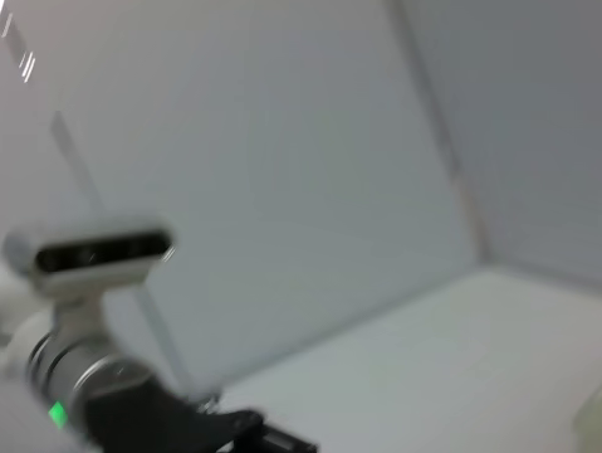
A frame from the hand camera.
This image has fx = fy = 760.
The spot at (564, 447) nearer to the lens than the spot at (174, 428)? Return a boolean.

false

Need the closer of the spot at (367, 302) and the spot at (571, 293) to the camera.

the spot at (571, 293)

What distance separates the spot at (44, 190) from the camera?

roughly 80.6 cm

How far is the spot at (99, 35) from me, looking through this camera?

roughly 79.7 cm

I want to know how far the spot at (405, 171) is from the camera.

roughly 91.2 cm

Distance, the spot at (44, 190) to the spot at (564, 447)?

roughly 56.3 cm

